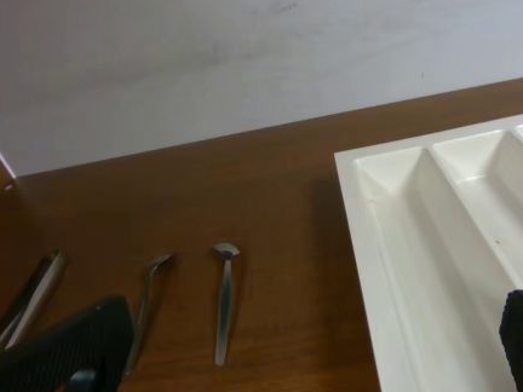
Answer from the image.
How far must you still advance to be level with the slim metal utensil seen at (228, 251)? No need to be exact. 24 cm
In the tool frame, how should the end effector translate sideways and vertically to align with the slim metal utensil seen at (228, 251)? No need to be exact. left: 9 cm; down: 17 cm
